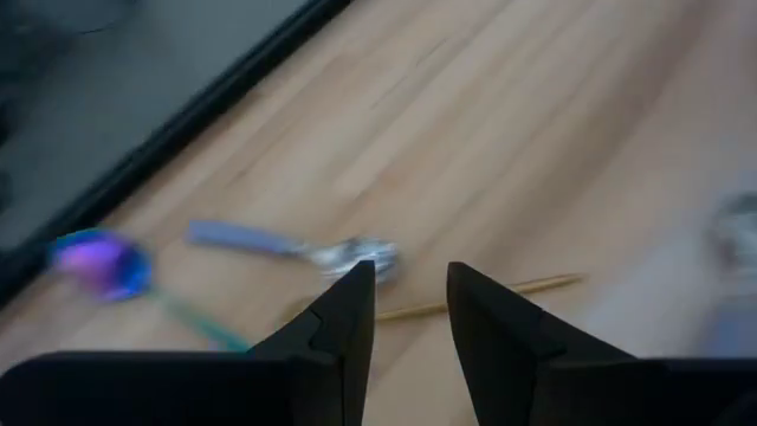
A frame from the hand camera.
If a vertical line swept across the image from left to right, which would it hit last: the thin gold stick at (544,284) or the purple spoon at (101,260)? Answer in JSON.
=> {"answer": "the thin gold stick"}
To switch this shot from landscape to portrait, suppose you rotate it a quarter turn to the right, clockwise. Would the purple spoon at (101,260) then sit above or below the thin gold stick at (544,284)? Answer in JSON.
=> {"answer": "above"}
